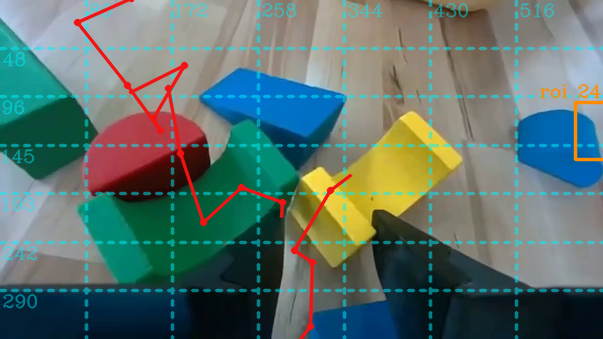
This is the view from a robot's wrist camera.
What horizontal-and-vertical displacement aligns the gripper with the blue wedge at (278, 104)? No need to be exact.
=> Left: 0.02 meters / up: 0.04 meters.
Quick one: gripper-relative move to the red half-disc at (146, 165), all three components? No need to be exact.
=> Left: 0.06 meters / up: 0.03 meters / back: 0.01 meters.
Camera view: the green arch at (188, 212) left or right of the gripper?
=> Left.
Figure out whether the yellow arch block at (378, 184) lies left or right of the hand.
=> Right.
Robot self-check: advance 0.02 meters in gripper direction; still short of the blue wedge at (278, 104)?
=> Yes.
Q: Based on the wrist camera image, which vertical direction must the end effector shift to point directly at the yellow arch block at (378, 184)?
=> Up.
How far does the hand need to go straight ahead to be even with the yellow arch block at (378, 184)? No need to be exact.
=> 0.01 meters.
